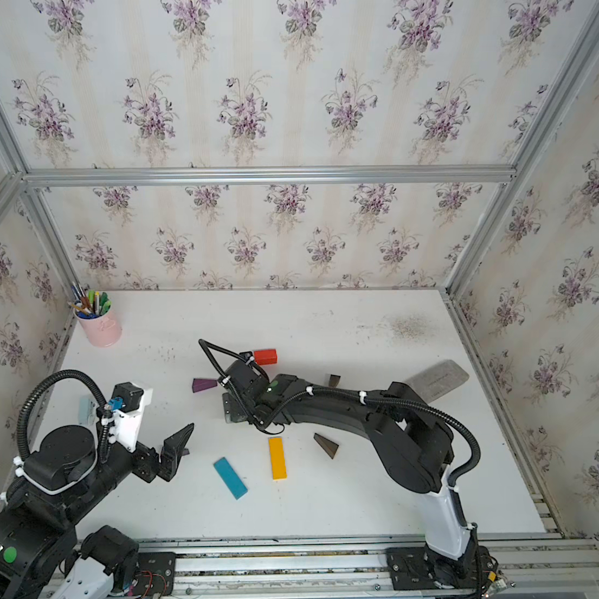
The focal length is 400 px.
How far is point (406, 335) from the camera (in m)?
1.125
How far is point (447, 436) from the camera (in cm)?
54.5
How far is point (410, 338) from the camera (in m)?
1.114
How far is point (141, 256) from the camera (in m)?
1.173
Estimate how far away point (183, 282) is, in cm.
123.7
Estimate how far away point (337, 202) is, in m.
1.058
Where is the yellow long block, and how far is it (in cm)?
(277, 459), 88.8 cm
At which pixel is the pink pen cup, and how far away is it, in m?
(105, 331), 1.028 m
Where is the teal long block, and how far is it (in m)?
(222, 465), 0.871 m
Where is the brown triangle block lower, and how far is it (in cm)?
(330, 448), 88.2 cm
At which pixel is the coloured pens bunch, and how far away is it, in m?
(87, 304), 1.041 m
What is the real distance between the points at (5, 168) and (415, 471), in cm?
103.3
